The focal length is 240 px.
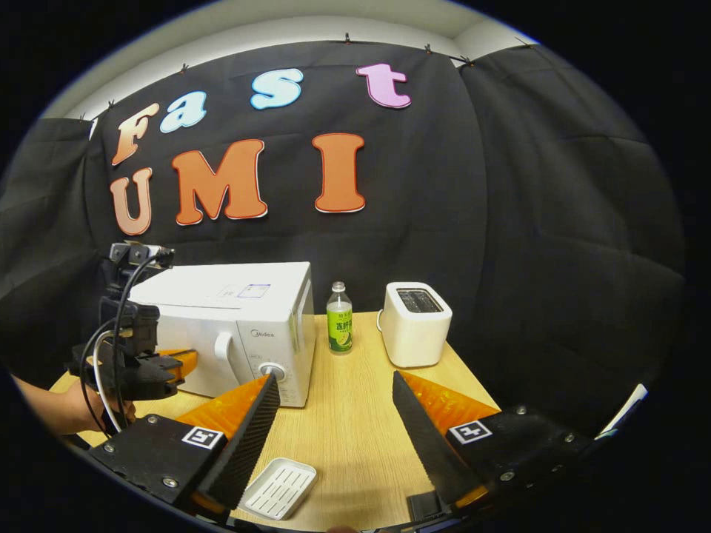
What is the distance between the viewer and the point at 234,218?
0.662 metres

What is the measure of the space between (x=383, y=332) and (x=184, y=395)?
0.536 m

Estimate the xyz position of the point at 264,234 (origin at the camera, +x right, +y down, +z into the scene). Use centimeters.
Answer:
(-28.2, -11.6, 69.3)

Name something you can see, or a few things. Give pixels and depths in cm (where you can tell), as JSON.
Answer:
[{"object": "microwave", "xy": [240, 326], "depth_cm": 29.2}, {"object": "white tray", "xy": [278, 488]}, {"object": "wooden table", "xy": [358, 429], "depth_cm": 31.8}]

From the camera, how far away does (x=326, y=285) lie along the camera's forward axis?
76.8cm

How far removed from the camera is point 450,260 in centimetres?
78.4

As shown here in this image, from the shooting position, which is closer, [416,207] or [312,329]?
[312,329]

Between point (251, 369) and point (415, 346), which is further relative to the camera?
point (415, 346)

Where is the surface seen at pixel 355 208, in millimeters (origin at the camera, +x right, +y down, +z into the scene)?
(2, -203, 706)

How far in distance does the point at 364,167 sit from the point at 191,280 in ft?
1.954

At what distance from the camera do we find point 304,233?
2.330ft

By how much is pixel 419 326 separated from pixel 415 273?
0.366 metres

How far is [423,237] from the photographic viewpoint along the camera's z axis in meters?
0.754

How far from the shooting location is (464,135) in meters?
0.659

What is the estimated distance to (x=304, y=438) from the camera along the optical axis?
29.1cm

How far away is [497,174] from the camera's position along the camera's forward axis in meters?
0.662

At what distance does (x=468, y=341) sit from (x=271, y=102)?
4.091ft
